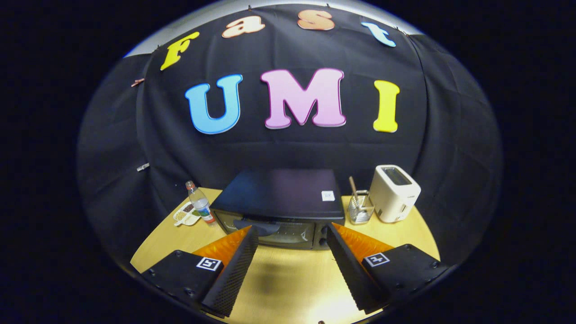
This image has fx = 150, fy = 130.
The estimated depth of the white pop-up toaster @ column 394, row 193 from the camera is 0.358 m.
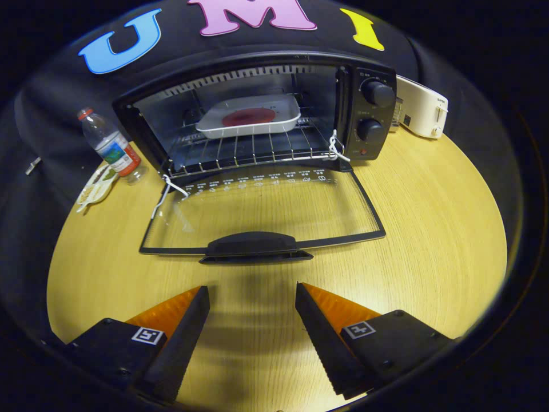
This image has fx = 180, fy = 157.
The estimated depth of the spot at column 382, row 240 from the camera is 0.192 m.
